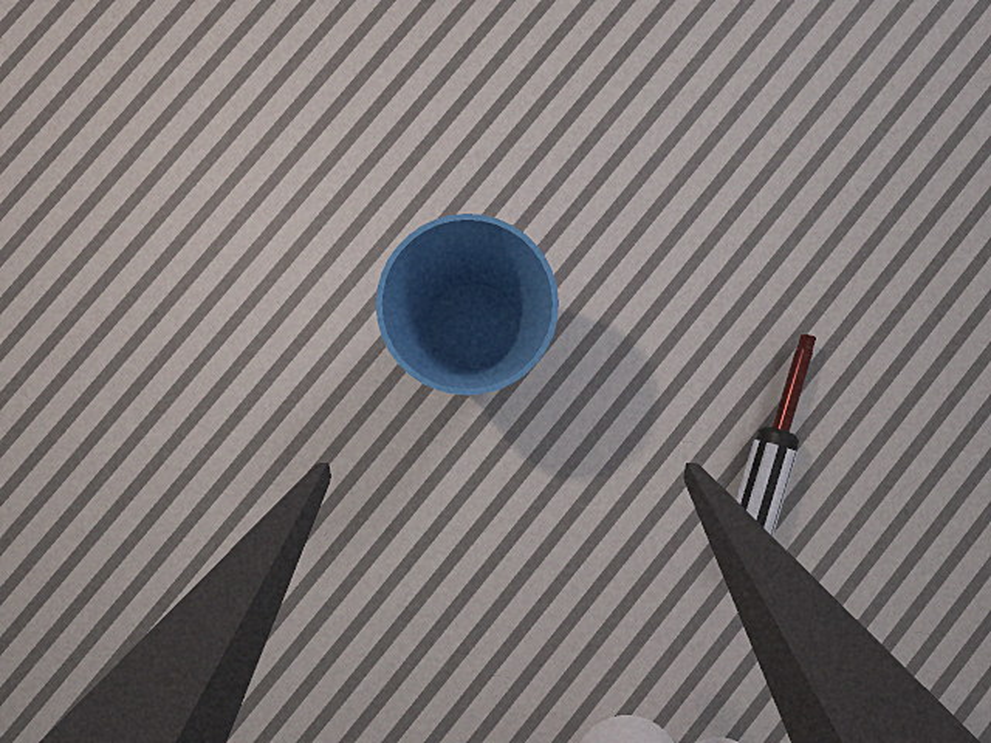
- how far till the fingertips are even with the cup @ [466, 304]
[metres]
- 0.212 m
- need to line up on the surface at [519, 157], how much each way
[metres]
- Right 0.009 m, up 0.050 m
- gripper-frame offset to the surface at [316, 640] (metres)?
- Left 0.118 m, down 0.219 m, forward 0.106 m
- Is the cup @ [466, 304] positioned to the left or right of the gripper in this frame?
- Left
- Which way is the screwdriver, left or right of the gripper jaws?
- Right
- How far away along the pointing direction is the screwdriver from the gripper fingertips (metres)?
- 0.153 m
